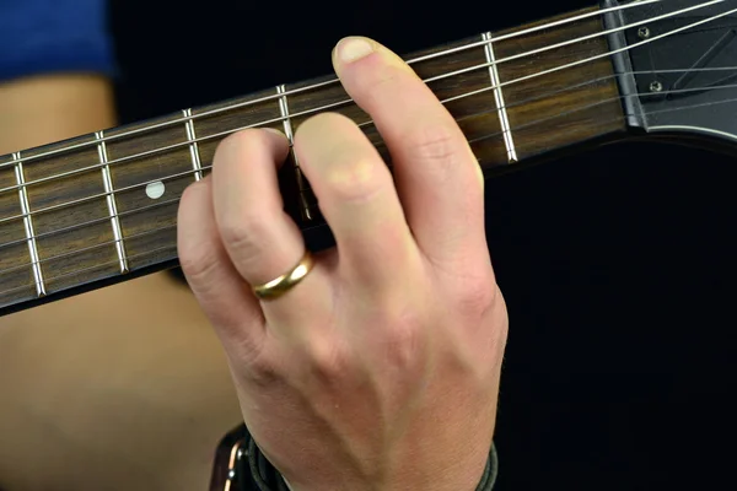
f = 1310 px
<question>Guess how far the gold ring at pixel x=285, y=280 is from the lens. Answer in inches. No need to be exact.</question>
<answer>15 inches.</answer>
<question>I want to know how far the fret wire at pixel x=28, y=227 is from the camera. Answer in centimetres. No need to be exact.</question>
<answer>46 centimetres.</answer>
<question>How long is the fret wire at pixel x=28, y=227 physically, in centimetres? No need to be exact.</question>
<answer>5 centimetres.</answer>
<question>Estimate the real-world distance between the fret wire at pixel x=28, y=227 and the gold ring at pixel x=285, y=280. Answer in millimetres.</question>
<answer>117 millimetres.</answer>
